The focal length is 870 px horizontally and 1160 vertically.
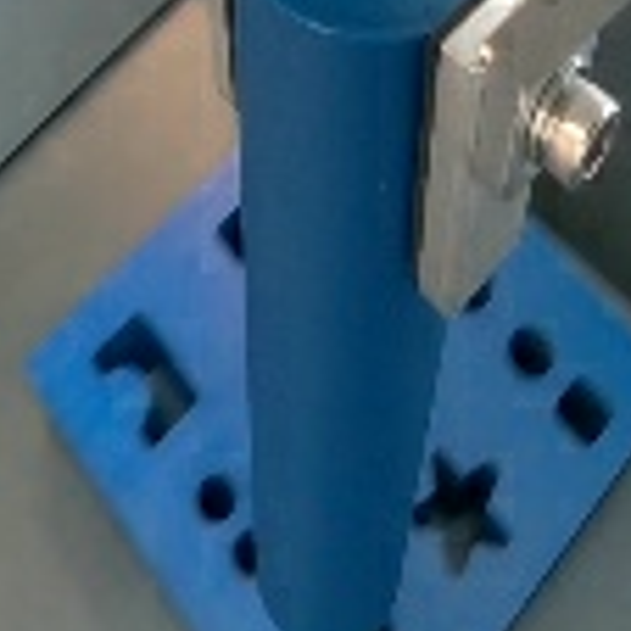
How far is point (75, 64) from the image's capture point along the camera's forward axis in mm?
552

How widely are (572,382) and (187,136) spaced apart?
0.260 metres

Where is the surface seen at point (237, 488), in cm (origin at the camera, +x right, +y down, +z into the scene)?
(-3.6, 6.1, 40.7)

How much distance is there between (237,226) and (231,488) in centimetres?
11.4

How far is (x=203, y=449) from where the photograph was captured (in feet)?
1.361

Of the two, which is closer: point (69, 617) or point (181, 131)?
point (69, 617)

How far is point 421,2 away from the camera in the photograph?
115 mm

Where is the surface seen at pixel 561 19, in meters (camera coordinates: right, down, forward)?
(0.031, -0.028, 0.108)

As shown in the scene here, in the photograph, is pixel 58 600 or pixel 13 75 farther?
pixel 13 75

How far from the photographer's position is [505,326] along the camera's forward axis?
43.5cm

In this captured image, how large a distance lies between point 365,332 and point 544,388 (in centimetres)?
29.8

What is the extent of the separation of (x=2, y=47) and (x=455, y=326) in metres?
0.304

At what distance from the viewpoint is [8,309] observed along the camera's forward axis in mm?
502

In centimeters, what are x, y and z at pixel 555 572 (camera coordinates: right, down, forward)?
(12.2, 9.8, 44.1)

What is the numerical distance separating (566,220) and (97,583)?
299mm

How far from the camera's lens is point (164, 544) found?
39.8 cm

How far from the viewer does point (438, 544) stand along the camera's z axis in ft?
1.300

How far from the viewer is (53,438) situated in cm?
47.3

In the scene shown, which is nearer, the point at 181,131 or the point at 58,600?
the point at 58,600

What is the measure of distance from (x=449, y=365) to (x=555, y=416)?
0.058m

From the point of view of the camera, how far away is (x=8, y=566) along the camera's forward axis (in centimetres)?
44.8
